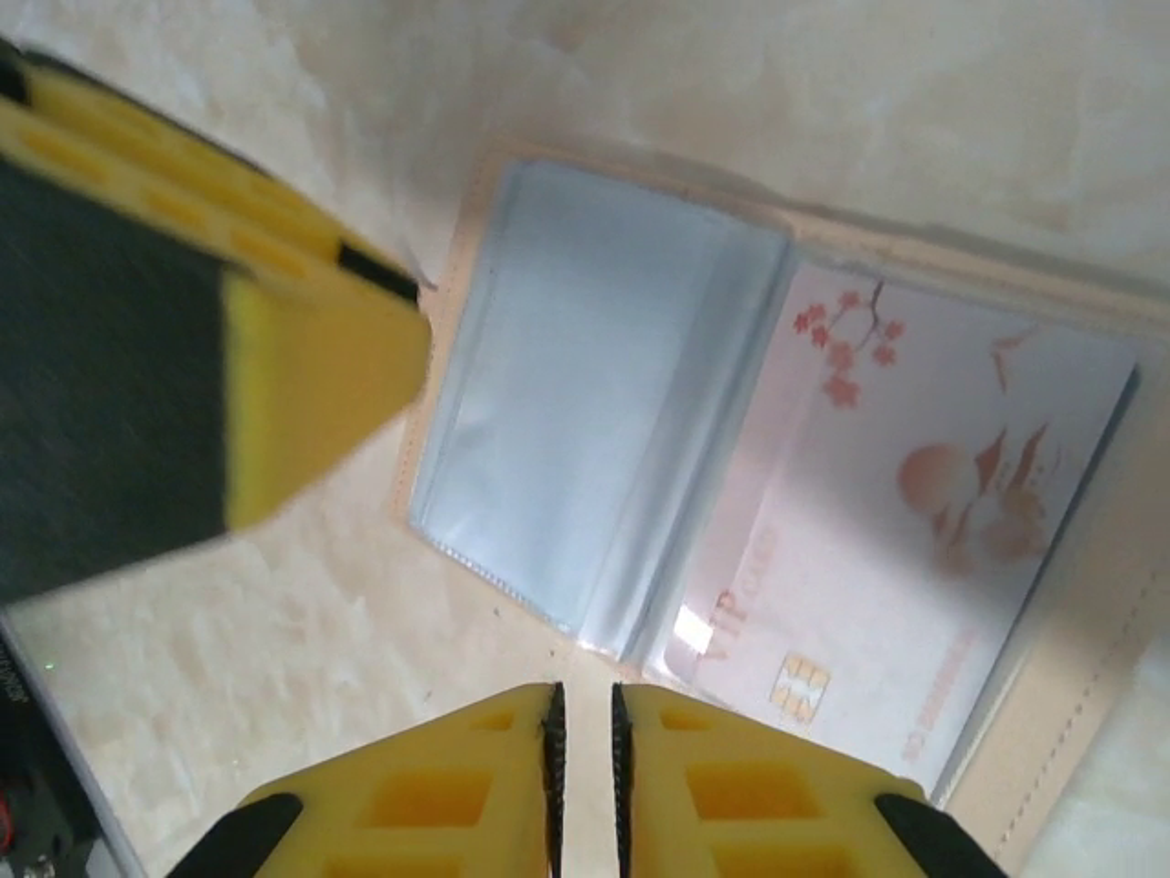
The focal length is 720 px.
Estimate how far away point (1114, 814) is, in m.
0.116
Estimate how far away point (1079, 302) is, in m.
0.116
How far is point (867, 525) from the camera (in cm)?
12.7
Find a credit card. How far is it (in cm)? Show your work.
Pixel: (914, 549)
Edges: (731, 459), (1042, 565)
Size in pixels = sqrt((1042 - 731)^2 + (565 - 459)^2) = 329 px
Real size ≈ 5.5 cm
Distance from the camera = focal length * real size / size in pixels = 720 * 5.5 / 329 = 12.0 cm
